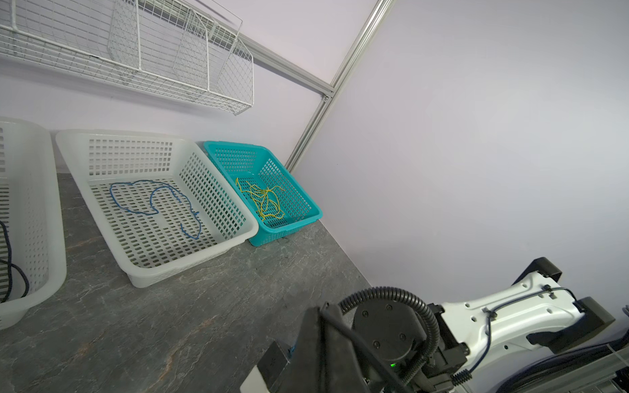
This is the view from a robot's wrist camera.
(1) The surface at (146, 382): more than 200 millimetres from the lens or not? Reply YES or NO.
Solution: YES.
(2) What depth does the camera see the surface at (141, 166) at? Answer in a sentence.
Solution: From where the picture was taken, the surface at (141, 166) is about 57.3 centimetres away.
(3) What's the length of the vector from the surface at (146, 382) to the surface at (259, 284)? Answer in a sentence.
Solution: The vector from the surface at (146, 382) to the surface at (259, 284) has a length of 25.2 centimetres.
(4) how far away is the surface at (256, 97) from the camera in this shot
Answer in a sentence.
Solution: From the lens, the surface at (256, 97) is about 71.5 centimetres away.
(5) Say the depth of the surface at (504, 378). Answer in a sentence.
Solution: Relative to the camera, the surface at (504, 378) sits at a depth of 66.1 centimetres.
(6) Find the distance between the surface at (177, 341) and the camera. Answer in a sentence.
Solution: The camera is separated from the surface at (177, 341) by 39.7 centimetres.
